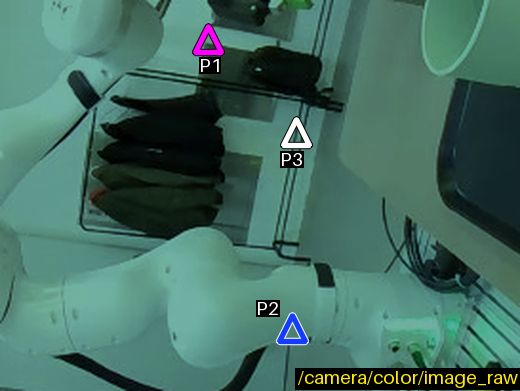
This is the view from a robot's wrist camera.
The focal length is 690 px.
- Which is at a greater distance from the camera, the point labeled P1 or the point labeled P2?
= point labeled P1
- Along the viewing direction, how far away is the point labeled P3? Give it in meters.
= 4.35
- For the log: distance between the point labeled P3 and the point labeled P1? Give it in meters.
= 0.80
